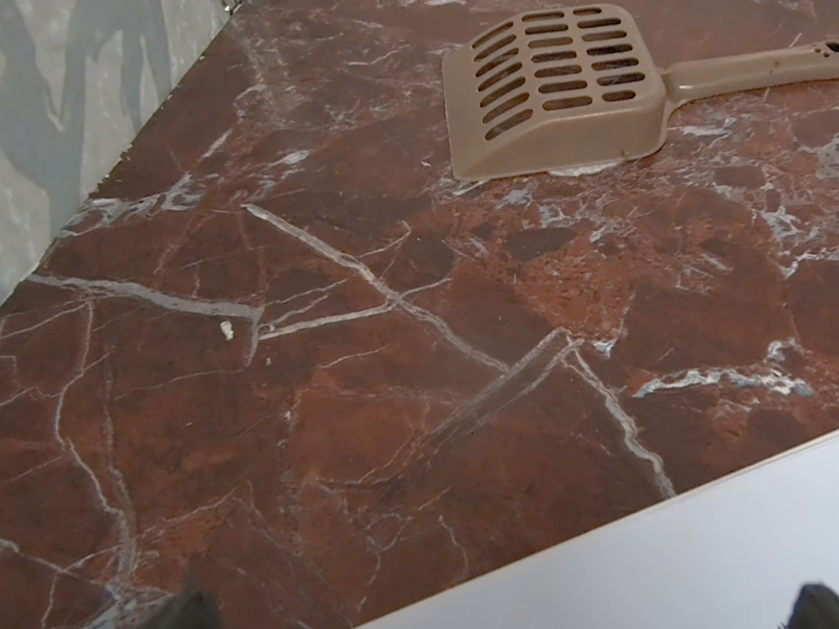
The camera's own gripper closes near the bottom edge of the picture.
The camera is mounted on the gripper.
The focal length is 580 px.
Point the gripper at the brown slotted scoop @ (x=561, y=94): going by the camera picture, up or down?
up
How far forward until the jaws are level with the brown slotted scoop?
19.1 cm
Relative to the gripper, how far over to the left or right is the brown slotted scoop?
right: 2.7 cm
